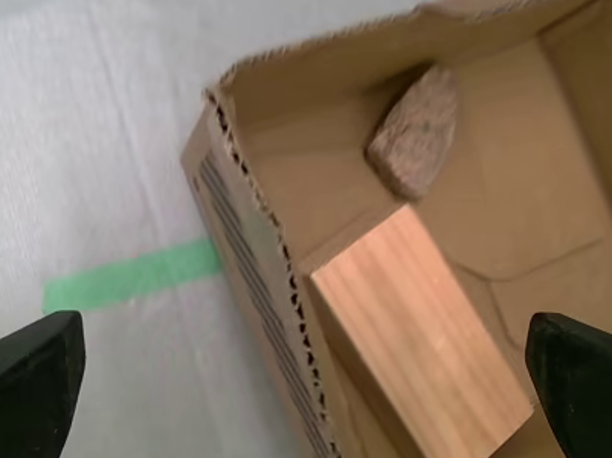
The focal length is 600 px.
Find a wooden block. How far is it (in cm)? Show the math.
Location: (405, 328)
Opposite edges: (351, 244), (488, 457)
Size in the image = √((488 - 351)² + (457 - 244)²) = 253 px
True size ≈ 11.9 cm
Depth = focal length · true size / size in the image = 600 · 11.9 / 253 = 28.2 cm
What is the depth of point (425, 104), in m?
0.299
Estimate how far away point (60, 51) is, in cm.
29.0
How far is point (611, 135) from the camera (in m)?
0.328
